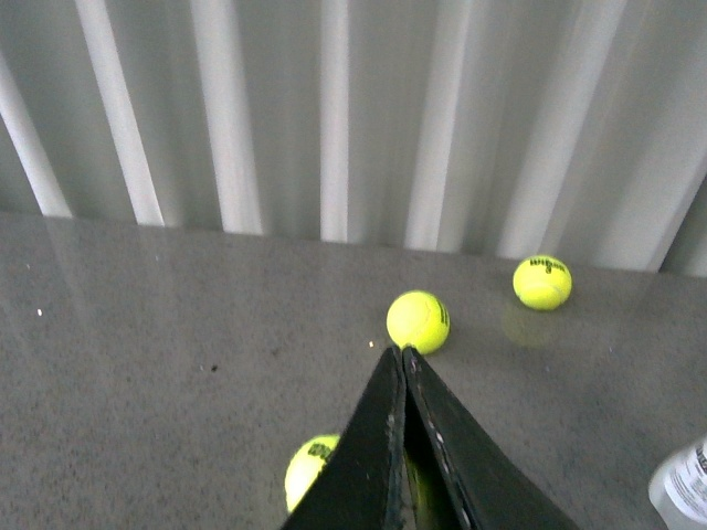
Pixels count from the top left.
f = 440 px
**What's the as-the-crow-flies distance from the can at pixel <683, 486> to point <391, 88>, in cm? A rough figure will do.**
Around 50 centimeters, point to point.

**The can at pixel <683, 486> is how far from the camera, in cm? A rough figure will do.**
The depth is 32 centimeters.

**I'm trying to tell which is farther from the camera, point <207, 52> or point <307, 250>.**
That's point <307, 250>.

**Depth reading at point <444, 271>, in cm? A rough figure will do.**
Estimated at 64 centimeters.

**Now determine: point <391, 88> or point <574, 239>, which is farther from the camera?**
point <574, 239>

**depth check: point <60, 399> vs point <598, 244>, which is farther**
Probably point <598, 244>.

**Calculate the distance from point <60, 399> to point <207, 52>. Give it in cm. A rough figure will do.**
Roughly 43 centimeters in a straight line.

